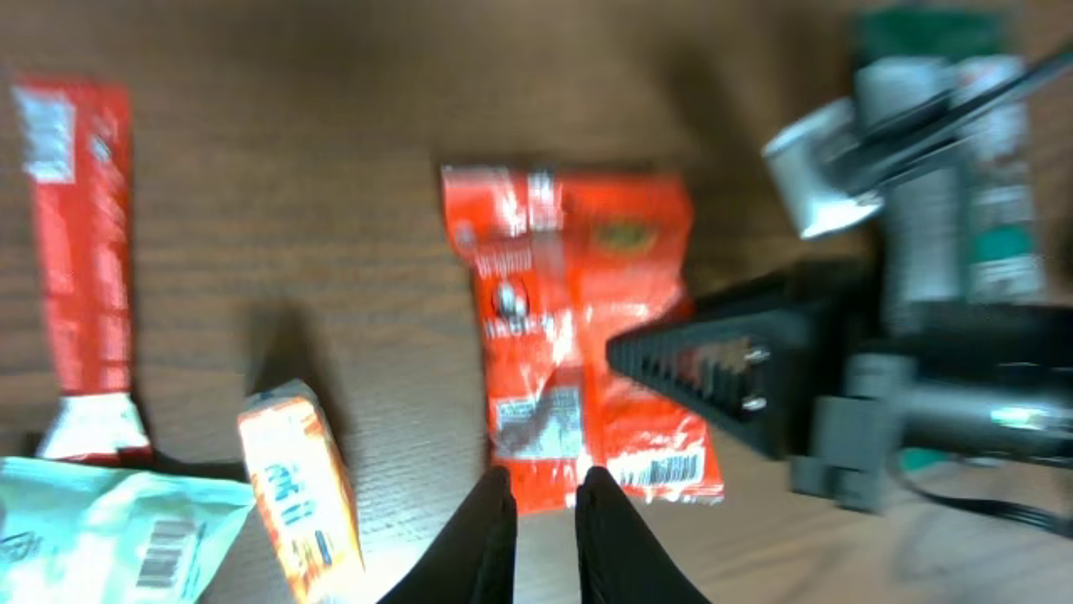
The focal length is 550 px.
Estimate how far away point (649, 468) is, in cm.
25.5
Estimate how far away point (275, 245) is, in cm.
23.9
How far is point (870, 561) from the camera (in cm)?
35.4
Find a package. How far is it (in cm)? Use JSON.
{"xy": [567, 240], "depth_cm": 25.3}
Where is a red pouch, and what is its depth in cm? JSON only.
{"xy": [76, 111], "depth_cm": 21.0}
